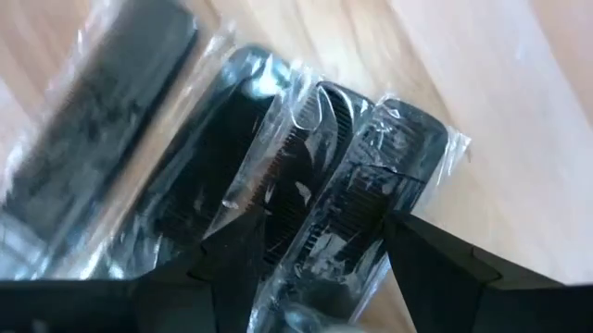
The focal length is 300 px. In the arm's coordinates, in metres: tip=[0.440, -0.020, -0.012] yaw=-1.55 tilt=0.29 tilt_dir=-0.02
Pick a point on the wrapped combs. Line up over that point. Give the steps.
Wrapped combs: at (372, 200)
Where the gripper would land: (326, 219)
Offset right in the image ~ 0.015 m
Offset up in the image ~ 0.008 m
Image right, in the arm's axes = (cos(yaw), sin(yaw)) = (cos(-1.55), sin(-1.55)) = (0.021, -1.000)
Image up, in the arm's axes = (-sin(yaw), cos(yaw)) = (1.000, 0.021)
Move = offset right * image right + offset up * image up = 0.015 * (0.021, -1.000) + 0.008 * (1.000, 0.021) = (0.008, -0.015) m
Target = tip + move = (0.440, -0.020) + (0.008, -0.015) = (0.448, -0.035) m
Distance to move = sqrt(0.008**2 + (-0.015)**2) = 0.017 m
Already lined up (within 0.02 m)? 0.017 < 0.02, so yes
